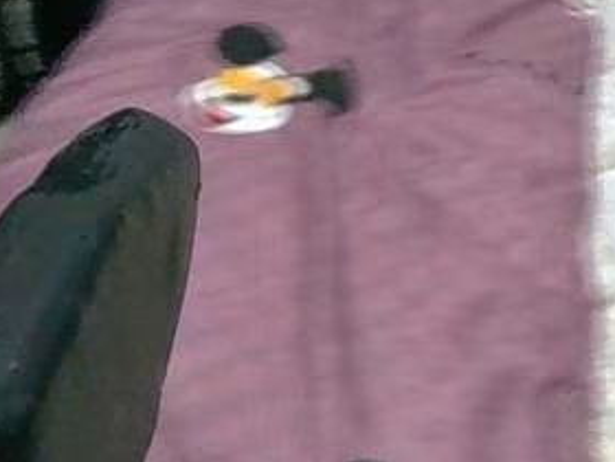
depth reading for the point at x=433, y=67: 68.5cm
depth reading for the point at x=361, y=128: 63.9cm
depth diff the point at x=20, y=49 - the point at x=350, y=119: 55.2cm
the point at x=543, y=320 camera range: 50.4cm
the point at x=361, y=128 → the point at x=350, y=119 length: 1.2cm
